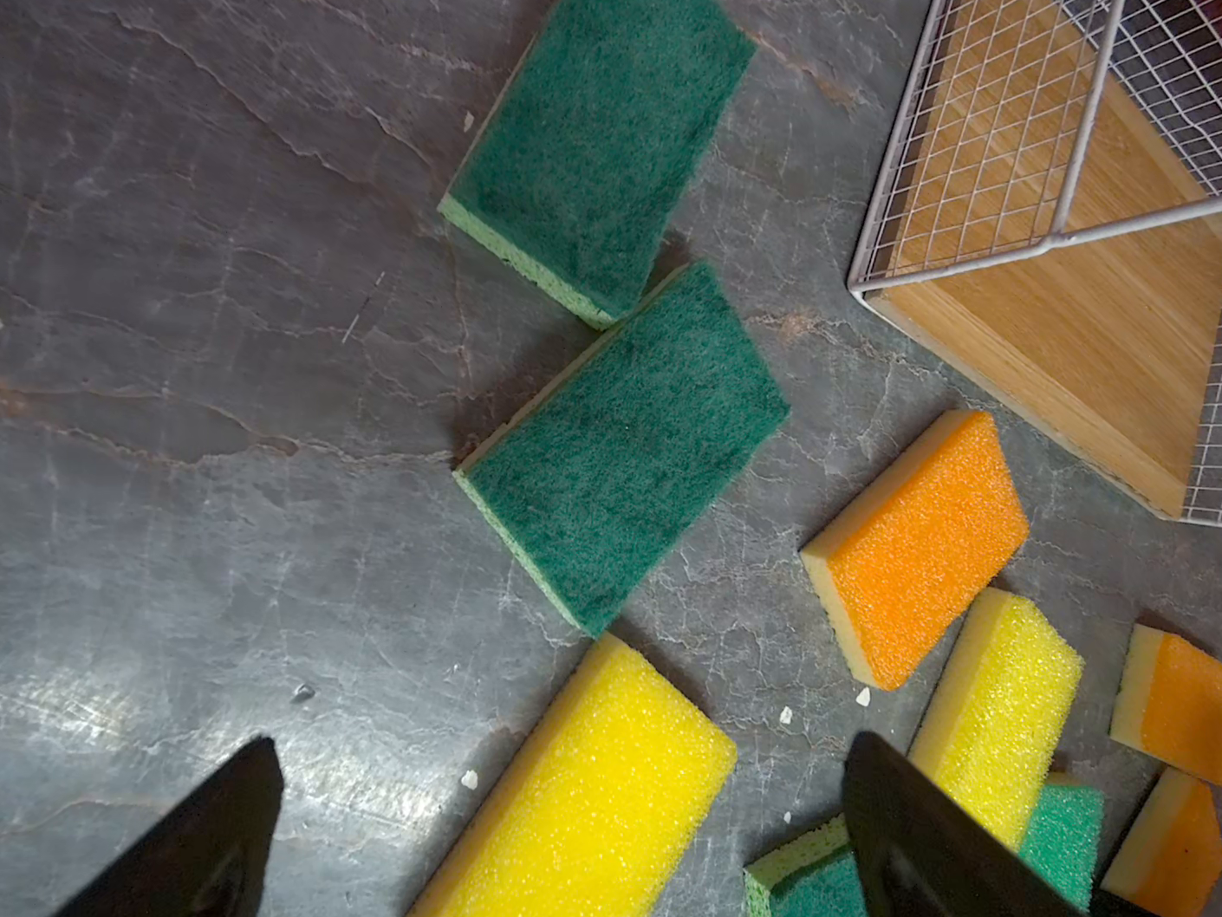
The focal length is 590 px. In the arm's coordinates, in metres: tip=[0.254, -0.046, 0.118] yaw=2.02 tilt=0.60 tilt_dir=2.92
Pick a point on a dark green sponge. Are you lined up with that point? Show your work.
Dark green sponge: at (807, 913)
Where the gripper would land if lowered straight down: (424, 594)
Error right in the picture ≈ 0.153 m
Error up in the picture ≈ -0.137 m
Picture right, in the arm's axes = (cos(yaw), sin(yaw)) = (cos(2.02), sin(2.02)) = (-0.434, 0.901)
Picture up, in the arm's axes = (-sin(yaw), cos(yaw)) = (-0.901, -0.434)
Move = error right × picture right + error up × picture up = 0.153 × (-0.434, 0.901) + (-0.137) × (-0.901, -0.434) = (0.057, 0.197) m
Goal = tip + move = (0.254, -0.046) + (0.057, 0.197) = (0.311, 0.151) m
Distance to move = √(0.057² + 0.197²) = 0.205 m
Lined up (within 0.02 m)? 0.205 ≥ 0.02, so no
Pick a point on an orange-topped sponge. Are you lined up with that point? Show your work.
Orange-topped sponge: at (906, 556)
Where the gripper would land if lowered straight down: (424, 594)
Error right in the picture ≈ 0.207 m
Error up in the picture ≈ -0.002 m
Picture right, in the arm's axes = (cos(yaw), sin(yaw)) = (cos(2.02), sin(2.02)) = (-0.434, 0.901)
Picture up, in the arm's axes = (-sin(yaw), cos(yaw)) = (-0.901, -0.434)
Move = error right × picture right + error up × picture up = 0.207 × (-0.434, 0.901) + (-0.002) × (-0.901, -0.434) = (-0.088, 0.187) m
Goal = tip + move = (0.254, -0.046) + (-0.088, 0.187) = (0.166, 0.141) m
Distance to move = √((-0.088)² + 0.187²) = 0.207 m
Lined up (within 0.02 m)? 0.207 ≥ 0.02, so no
